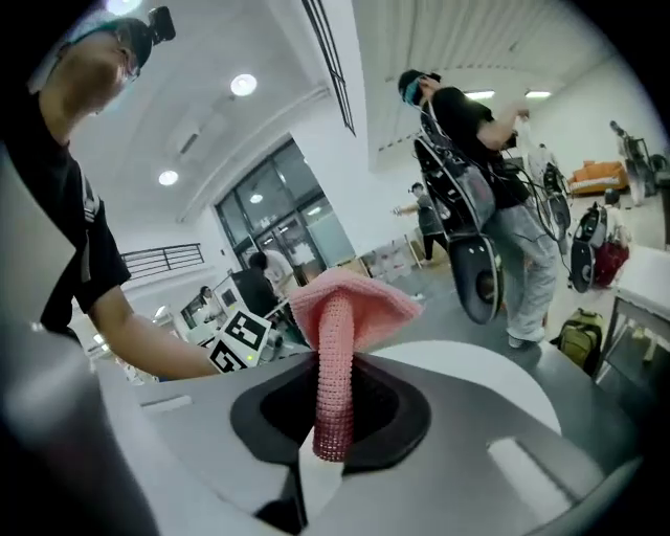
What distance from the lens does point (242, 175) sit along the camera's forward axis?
404.5cm

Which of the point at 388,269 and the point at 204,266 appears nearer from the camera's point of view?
the point at 388,269

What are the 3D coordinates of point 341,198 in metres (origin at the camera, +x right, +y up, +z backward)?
(0.209, 1.796, -3.591)

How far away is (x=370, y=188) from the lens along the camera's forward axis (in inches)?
133.75

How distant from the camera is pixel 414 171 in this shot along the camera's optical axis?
306.8 cm

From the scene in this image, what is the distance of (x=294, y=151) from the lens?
3754 mm

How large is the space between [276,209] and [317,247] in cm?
166.3

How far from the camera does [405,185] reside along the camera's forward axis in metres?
3.20

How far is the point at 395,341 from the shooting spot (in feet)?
4.75

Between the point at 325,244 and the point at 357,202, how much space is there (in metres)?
1.37

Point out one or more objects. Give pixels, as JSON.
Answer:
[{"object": "pink knitted cloth", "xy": [351, 304]}]

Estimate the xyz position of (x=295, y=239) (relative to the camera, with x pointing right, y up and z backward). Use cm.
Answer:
(-104.8, 94.4, -431.0)

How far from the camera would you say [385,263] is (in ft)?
10.57

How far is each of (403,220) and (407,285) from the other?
1689 mm

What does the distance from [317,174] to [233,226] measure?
329.6cm

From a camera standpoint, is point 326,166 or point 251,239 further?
point 251,239

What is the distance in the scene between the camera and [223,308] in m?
1.45
